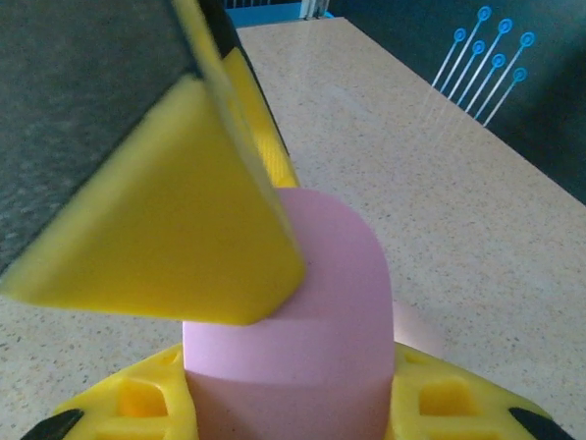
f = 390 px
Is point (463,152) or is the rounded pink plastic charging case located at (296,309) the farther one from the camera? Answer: Point (463,152).
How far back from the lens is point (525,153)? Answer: Its depth is about 55.1 centimeters.
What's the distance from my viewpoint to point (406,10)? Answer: Roughly 63.6 centimeters.
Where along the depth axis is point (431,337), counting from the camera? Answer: About 31.4 centimeters.
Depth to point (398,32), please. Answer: 66.4 centimeters.
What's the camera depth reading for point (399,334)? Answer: Depth: 31.0 centimeters.
